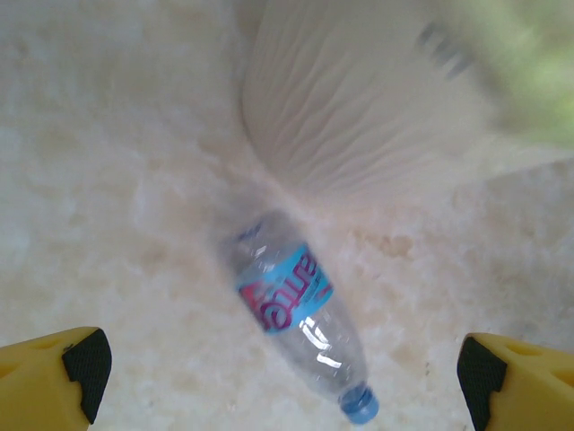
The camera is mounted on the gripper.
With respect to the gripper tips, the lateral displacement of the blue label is 0.005 m right.
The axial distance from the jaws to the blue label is 0.147 m.
